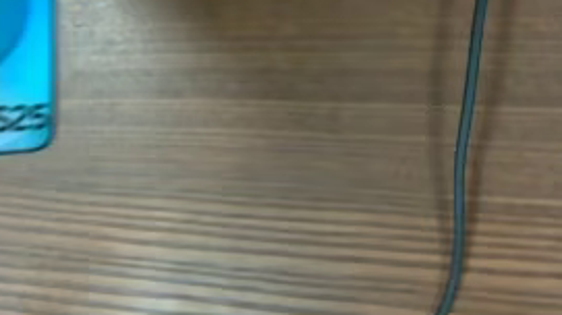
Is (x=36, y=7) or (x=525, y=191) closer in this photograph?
(x=36, y=7)

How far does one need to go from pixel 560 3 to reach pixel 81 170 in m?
0.218

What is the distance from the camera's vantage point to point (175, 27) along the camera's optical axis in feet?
0.957

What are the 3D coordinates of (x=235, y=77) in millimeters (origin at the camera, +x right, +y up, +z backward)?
(-20, 35, -289)

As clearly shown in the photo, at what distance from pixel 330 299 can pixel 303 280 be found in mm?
14

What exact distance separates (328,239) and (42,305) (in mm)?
157

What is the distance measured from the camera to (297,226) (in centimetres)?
29.6

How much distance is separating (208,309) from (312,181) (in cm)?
8.1

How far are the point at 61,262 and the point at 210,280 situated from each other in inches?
3.17

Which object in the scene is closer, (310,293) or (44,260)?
(310,293)

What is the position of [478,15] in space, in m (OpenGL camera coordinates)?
(0.073, 0.054, -0.258)

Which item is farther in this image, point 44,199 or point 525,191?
point 44,199

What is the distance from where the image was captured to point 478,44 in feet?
0.855

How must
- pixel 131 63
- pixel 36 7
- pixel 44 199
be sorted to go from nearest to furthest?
pixel 36 7 < pixel 131 63 < pixel 44 199

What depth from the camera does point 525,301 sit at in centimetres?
27.8

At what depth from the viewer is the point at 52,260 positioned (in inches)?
13.17

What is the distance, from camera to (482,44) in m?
0.261

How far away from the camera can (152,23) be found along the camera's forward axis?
294 mm

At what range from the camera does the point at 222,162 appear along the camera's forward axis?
29.9 centimetres

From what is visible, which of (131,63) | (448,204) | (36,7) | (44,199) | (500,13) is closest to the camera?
(36,7)

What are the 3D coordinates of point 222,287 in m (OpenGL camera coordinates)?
(-0.028, -0.059, -0.312)

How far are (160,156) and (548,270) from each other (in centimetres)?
16.7

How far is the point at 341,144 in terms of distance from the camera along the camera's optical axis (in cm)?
28.4
